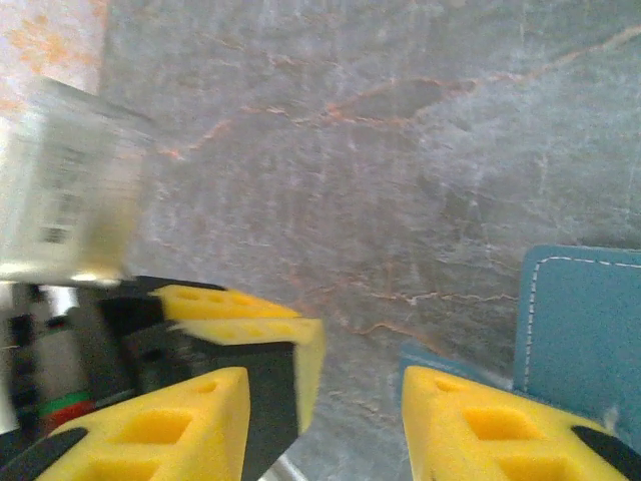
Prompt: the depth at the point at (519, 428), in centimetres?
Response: 6.8cm

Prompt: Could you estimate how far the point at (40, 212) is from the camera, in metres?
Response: 0.079m

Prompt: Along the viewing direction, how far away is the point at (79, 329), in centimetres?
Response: 11.0cm

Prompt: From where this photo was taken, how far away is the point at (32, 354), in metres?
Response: 0.104m

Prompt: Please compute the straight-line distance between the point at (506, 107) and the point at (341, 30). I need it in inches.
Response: 3.6in

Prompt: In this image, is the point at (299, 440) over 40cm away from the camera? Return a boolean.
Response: false

